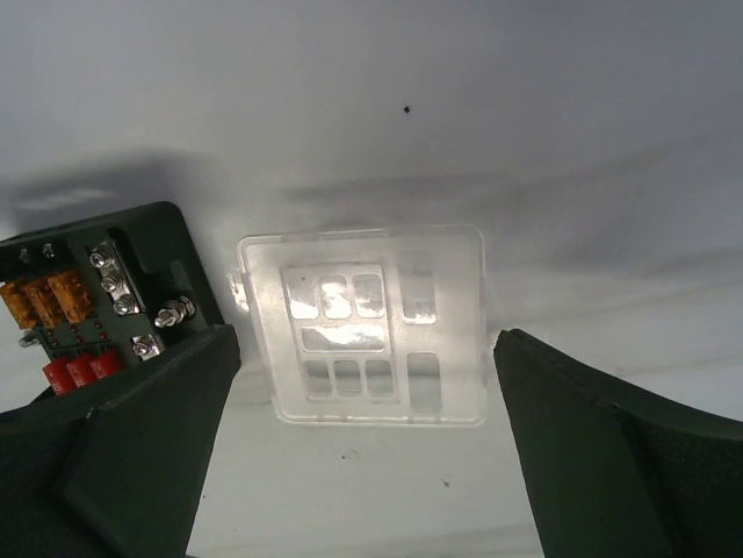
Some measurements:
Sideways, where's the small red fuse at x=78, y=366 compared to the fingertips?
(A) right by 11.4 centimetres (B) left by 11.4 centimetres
B
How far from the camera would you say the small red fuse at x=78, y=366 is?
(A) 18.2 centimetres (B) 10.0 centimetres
A
